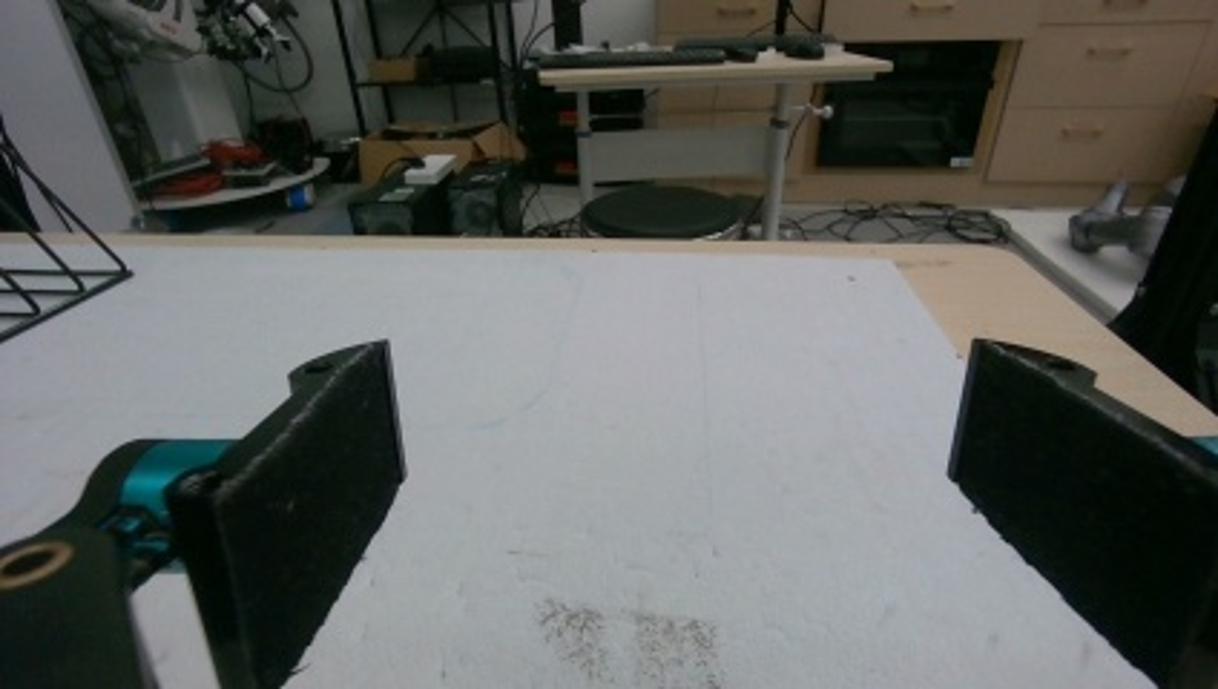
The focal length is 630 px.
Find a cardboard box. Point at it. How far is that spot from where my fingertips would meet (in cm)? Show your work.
Where the fingertips would meet: pixel (658, 390), depth ≈ 11.2 cm
Cardboard box: pixel (481, 142), depth ≈ 252.9 cm
Ahead = object depth − fingertip depth = 252.9 − 11.2 = 241.7 cm
Right of the fingertips ≈ -52.5 cm
Down from the fingertips ≈ -83.2 cm
Straight-line distance = √(ahead² + right² + down²) = √(241.7² + (-52.5)² + (-83.2)²) = 261.0 cm
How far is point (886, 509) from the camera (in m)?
0.217
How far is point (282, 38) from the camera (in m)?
2.661
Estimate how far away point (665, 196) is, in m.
1.314
